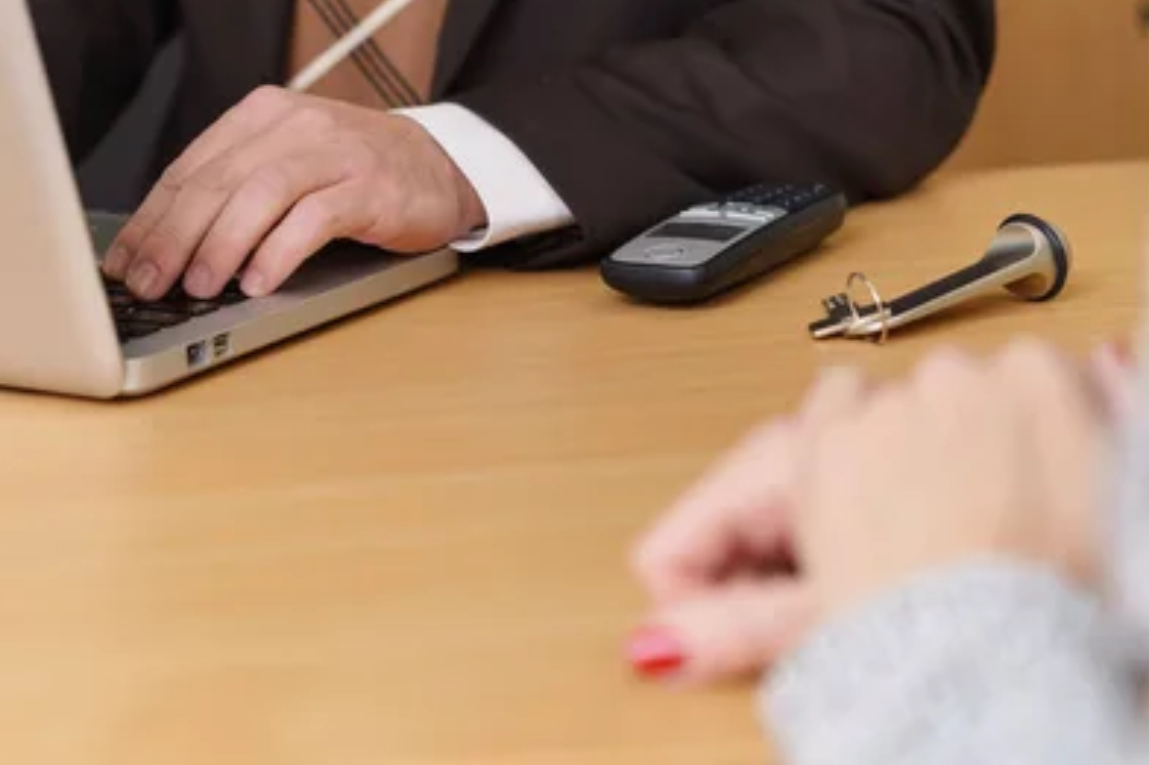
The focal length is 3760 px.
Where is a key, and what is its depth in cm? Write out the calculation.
Location: (998, 268)
Edge pixels: (813, 332), (1068, 247)
Apparent span = √((1068 − 813)² + (332 − 247)²) = 269 px
Actual span ≈ 10.2 cm
Distance from the camera = focal length × actual span / apparent span = 3760 × 10.2 / 269 = 142.6 cm
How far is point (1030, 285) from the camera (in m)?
1.445
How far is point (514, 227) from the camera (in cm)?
152.5
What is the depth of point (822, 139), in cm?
162.4
